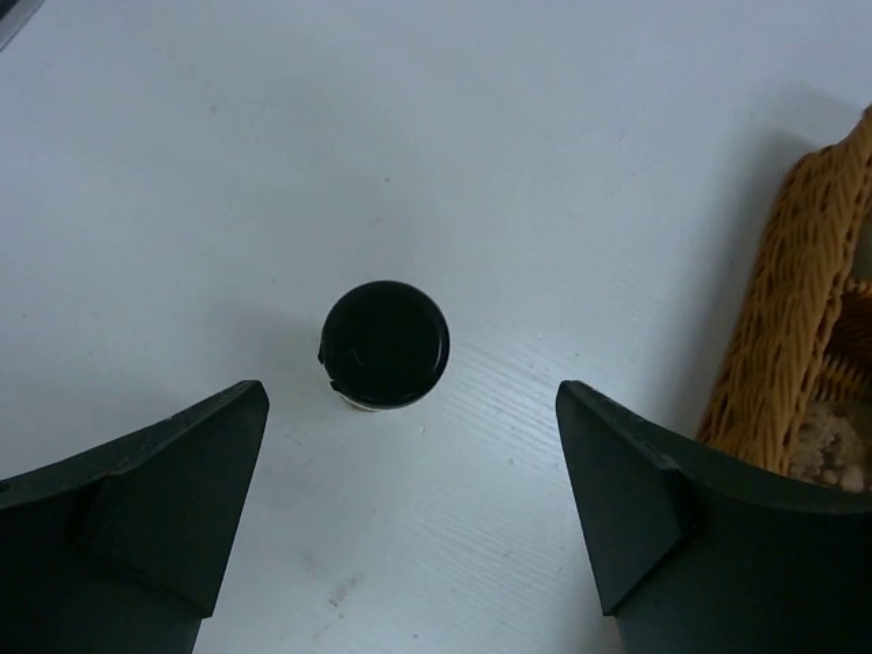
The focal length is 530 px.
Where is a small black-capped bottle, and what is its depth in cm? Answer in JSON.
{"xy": [383, 354], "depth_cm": 16.6}
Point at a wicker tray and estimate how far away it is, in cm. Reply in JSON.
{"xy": [800, 346], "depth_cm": 24.5}
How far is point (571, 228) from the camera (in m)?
0.301
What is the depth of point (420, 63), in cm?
30.3
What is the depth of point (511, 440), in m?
0.276
